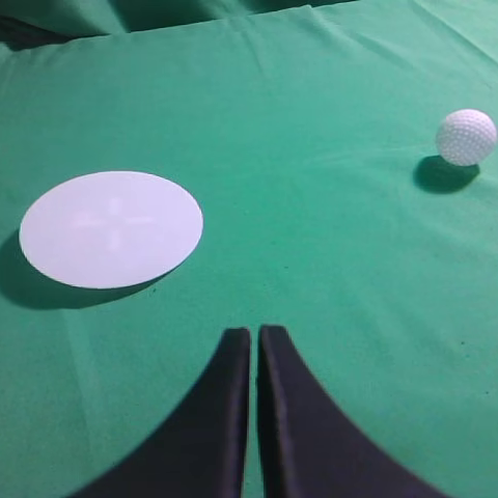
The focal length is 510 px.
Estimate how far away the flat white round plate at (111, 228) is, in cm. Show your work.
True size ≈ 11.9 cm
Opposite edges: (20, 229), (202, 229)
Size in pixels = 202 - 20 = 182 px
Depth = focal length · true size / size in pixels = 510 · 11.9 / 182 = 33.3 cm
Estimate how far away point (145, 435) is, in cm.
23.7
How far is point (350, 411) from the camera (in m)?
0.24
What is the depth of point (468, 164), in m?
0.36
